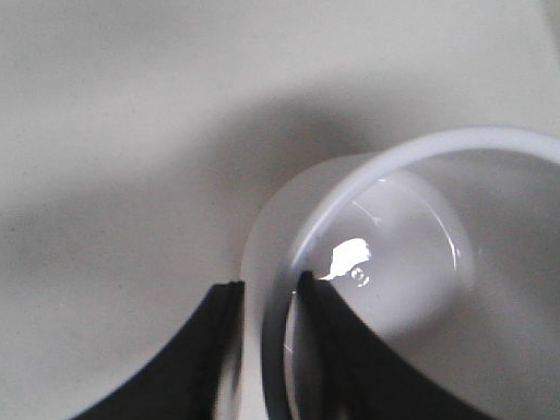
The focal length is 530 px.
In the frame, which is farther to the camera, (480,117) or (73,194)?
(480,117)

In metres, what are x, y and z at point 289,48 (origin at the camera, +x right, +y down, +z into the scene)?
(0.004, -0.061, 0.199)

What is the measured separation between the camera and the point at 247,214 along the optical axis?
192mm

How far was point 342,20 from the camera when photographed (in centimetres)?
20.6

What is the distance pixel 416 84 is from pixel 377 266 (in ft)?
0.248

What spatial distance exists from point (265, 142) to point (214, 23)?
0.153 ft

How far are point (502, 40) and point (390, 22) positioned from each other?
52 mm

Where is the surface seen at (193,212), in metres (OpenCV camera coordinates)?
(-0.030, 0.001, 0.187)

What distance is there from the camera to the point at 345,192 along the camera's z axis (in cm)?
11.1

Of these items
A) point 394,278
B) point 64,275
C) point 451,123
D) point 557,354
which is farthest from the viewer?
point 451,123

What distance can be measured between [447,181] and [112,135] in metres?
0.113

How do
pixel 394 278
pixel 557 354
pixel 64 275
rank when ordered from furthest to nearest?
1. pixel 394 278
2. pixel 64 275
3. pixel 557 354

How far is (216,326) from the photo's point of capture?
9.5cm

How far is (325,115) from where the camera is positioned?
0.202m

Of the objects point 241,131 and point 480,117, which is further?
point 480,117

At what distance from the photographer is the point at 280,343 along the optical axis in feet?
0.360

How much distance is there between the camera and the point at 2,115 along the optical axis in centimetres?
17.1

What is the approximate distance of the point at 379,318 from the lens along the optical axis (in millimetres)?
196

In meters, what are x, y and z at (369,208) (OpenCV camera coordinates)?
(0.032, 0.000, 0.192)

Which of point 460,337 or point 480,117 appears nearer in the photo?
point 460,337

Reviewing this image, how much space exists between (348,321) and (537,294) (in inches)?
3.67

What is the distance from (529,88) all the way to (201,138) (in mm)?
141

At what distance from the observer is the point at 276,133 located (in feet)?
0.645
